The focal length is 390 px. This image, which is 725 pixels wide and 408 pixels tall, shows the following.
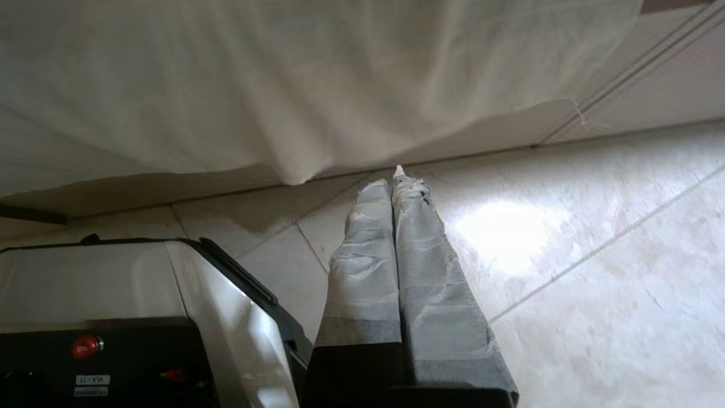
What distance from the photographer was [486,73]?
0.306 metres

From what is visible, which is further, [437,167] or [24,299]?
[437,167]

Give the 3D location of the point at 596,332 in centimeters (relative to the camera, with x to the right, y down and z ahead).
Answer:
(38.7, 21.2, 64.7)

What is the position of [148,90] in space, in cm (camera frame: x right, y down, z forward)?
(-15.6, -8.3, 28.8)

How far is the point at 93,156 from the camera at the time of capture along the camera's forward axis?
368mm

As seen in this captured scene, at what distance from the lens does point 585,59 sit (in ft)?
1.074

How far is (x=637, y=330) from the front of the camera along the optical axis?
0.644 meters

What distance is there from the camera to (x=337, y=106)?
12.17 inches

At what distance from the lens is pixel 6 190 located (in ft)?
1.517

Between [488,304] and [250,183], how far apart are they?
1.468 ft

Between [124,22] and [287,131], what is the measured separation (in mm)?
135

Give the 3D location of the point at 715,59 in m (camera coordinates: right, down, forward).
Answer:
(0.355, -0.146, 0.398)

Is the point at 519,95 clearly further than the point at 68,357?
No

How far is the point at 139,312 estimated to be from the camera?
45.1 centimetres

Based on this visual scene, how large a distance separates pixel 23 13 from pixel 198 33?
11.8cm

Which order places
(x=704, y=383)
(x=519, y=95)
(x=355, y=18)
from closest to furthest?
1. (x=355, y=18)
2. (x=519, y=95)
3. (x=704, y=383)

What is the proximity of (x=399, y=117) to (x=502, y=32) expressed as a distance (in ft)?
0.318

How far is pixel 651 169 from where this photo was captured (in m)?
0.695

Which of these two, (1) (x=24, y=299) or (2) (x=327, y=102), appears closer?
(2) (x=327, y=102)

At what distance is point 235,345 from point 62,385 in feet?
0.688

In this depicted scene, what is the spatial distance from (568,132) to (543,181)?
0.127m

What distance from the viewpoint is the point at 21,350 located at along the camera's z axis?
453mm

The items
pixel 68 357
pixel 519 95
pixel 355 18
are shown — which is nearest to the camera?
pixel 355 18
